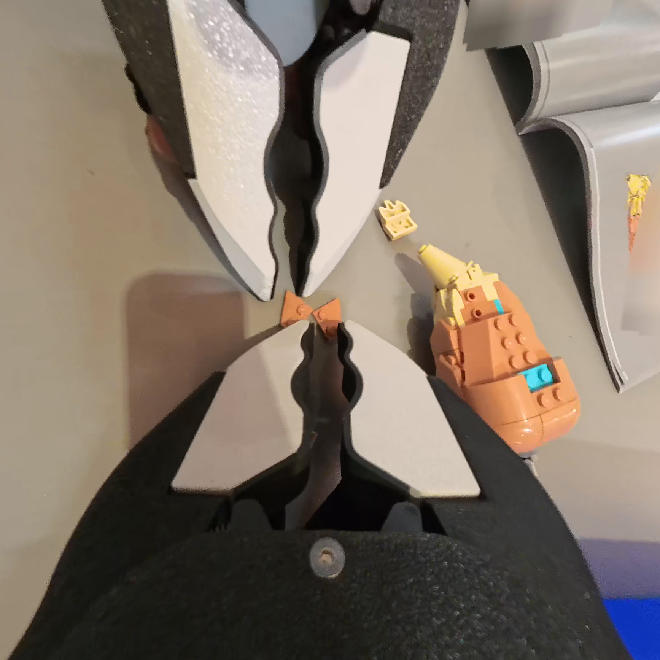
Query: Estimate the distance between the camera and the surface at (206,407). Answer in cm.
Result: 8.1cm
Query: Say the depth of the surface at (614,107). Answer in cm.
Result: 20.9cm
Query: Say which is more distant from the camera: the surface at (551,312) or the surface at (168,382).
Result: the surface at (551,312)
